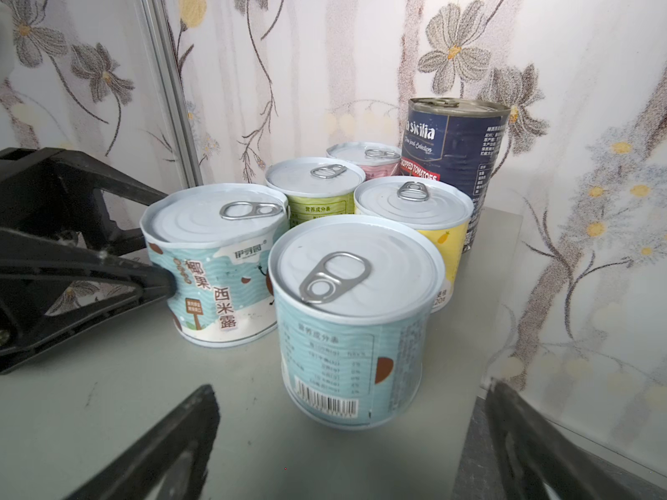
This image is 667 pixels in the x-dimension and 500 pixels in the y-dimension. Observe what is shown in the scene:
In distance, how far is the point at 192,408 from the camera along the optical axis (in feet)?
0.286

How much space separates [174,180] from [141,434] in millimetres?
736

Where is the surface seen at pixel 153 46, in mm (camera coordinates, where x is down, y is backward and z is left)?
(-403, -608, 378)

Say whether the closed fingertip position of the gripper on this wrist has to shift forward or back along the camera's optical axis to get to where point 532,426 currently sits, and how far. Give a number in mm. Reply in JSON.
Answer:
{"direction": "back", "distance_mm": 22}

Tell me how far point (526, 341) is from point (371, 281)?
19.42 inches

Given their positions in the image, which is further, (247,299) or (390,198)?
(390,198)

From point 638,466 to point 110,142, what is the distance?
1093 mm

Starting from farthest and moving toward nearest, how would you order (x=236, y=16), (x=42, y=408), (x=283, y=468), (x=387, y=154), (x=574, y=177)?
(x=236, y=16), (x=574, y=177), (x=387, y=154), (x=42, y=408), (x=283, y=468)

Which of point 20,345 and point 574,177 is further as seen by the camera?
point 574,177

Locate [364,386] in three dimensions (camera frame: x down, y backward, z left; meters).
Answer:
(0.050, -0.111, -0.013)

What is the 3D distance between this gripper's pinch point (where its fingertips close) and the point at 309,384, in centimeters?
2.8

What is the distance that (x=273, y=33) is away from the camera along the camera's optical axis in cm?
49.0

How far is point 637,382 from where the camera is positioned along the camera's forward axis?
1.299 ft

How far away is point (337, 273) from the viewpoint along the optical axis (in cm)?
11.6

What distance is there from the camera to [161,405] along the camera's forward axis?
0.137 metres

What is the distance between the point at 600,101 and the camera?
0.303 meters

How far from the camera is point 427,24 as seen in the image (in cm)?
36.6

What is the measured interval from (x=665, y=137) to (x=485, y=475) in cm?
46.8

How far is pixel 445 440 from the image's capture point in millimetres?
120

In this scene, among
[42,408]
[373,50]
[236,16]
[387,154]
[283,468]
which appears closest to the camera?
[283,468]

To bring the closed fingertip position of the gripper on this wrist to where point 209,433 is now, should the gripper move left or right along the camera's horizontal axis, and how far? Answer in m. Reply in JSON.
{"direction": "left", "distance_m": 0.046}

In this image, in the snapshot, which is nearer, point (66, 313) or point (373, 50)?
point (66, 313)

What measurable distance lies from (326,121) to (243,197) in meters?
0.382

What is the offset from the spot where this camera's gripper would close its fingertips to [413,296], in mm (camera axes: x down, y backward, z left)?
(-31, -9, -25)

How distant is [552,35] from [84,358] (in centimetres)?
50.1

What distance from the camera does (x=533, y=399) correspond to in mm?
496

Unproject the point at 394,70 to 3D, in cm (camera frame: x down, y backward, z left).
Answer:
(-25.4, -41.1, -9.3)
